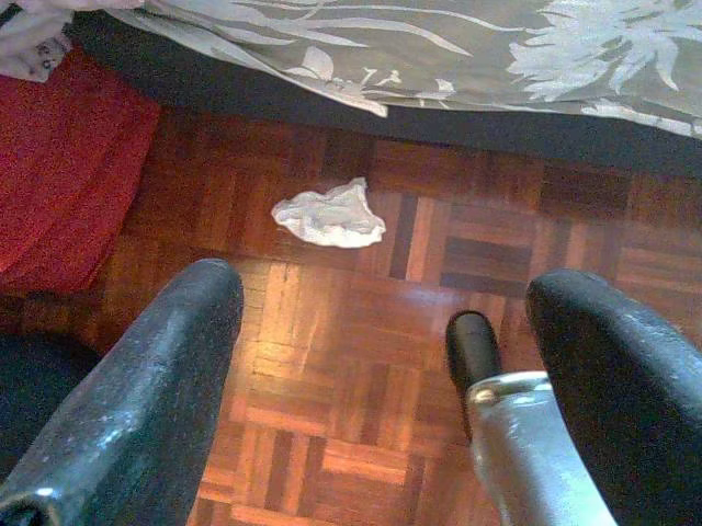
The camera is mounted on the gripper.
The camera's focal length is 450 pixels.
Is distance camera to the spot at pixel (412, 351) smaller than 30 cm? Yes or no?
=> No.
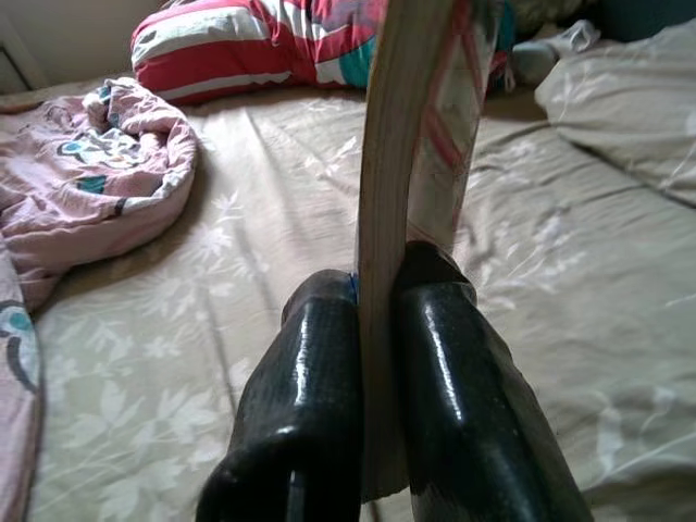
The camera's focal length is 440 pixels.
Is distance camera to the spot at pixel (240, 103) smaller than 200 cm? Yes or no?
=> Yes.
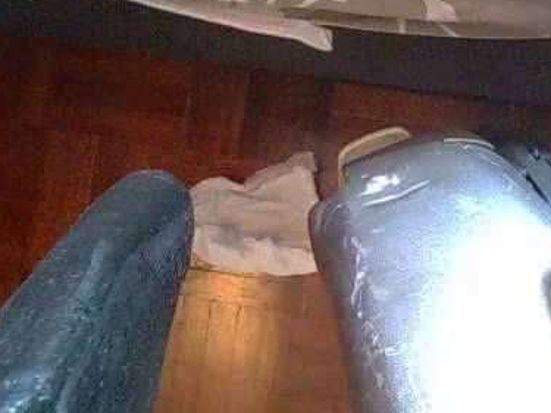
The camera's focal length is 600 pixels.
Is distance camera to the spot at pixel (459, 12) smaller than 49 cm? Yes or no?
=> Yes.
